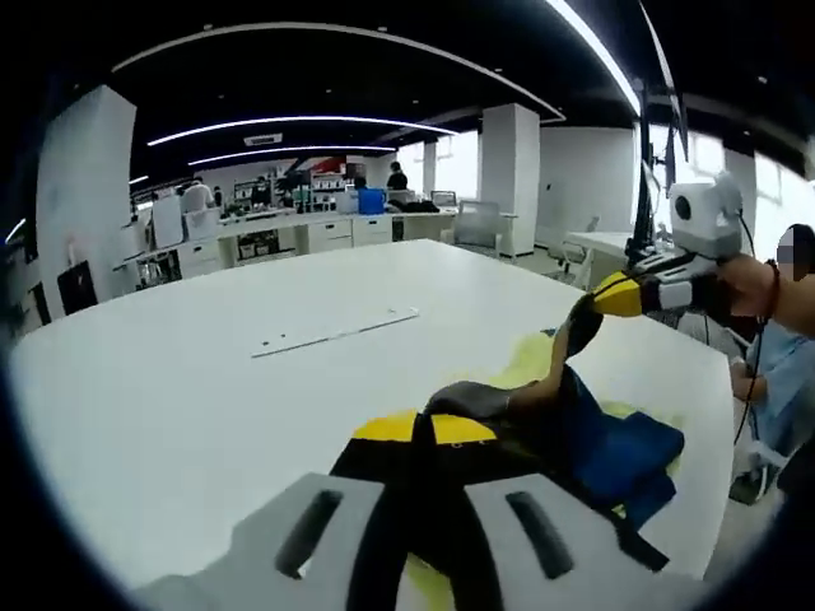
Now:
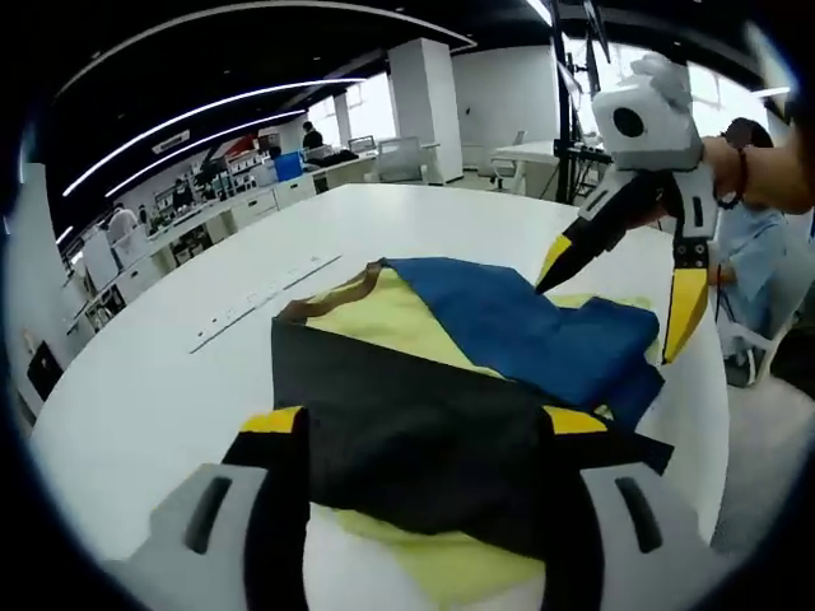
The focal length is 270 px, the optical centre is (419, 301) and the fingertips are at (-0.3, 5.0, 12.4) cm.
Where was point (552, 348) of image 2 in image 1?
[592, 449]
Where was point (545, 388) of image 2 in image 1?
[579, 482]
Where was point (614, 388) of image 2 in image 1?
[634, 492]
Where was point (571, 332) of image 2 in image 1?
[612, 439]
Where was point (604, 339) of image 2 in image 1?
[637, 449]
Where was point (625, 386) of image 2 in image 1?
[643, 492]
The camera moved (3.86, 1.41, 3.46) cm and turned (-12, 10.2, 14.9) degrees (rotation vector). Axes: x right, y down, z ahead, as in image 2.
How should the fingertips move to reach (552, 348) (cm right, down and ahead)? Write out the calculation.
In image 1: (592, 449)
Lens distortion: too large to triangulate
Depth ≈ 19.1 cm
Right of the camera ≈ 10.3 cm
Down from the camera ≈ 3.6 cm
From the fingertips = (right, down, depth) − fingertips = (10.3, 3.6, 19.1) − (-0.3, 5.0, 12.4) = (10.6, -1.4, 6.7) cm
Would the fingertips close on that exact spot? no
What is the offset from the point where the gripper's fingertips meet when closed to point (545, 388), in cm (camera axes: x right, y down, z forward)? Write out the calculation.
In image 1: (579, 482)
Lens distortion: too large to triangulate
Depth ≈ 16.0 cm
Right of the camera ≈ 8.4 cm
Down from the camera ≈ 5.8 cm
From the fingertips = (right, down, depth) − fingertips = (8.4, 5.8, 16.0) − (-0.3, 5.0, 12.4) = (8.7, 0.8, 3.6) cm
Would the fingertips close on that exact spot? no
